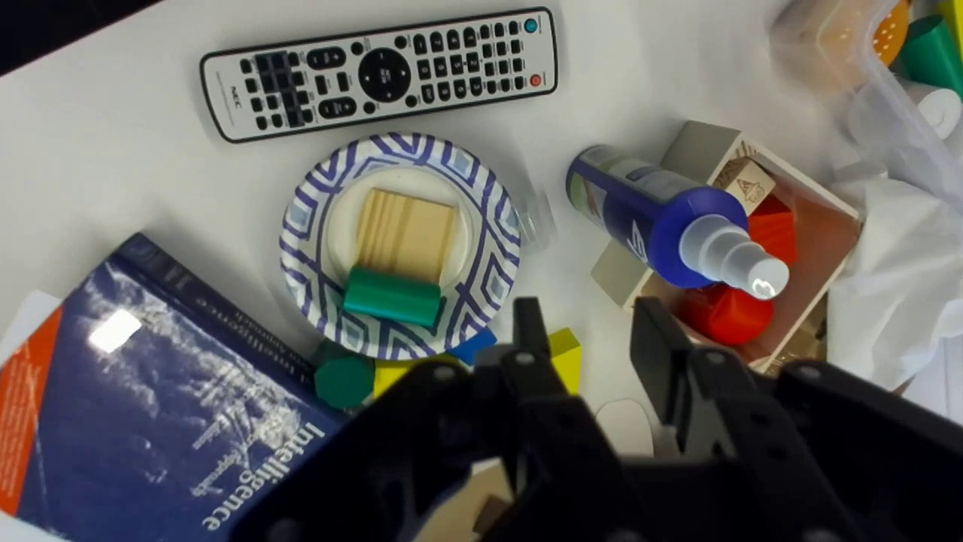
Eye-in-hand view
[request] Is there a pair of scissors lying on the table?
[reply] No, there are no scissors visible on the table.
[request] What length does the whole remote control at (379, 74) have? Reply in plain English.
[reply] Around 8.1 inches long.
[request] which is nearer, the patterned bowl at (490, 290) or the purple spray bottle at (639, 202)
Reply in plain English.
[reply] Closer: the purple spray bottle
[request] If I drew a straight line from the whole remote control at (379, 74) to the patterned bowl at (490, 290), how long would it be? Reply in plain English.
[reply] Estimated: 6.0 inches.
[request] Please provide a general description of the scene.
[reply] A white surface holds a remote control, a patterned paper dish containing two blocks, a thick book and a bottle resting against an open box. Further blocks and a translucent plastic container are also visible. Dark gripper fingers extend into the view from the bottom edge.
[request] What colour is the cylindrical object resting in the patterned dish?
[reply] Green.
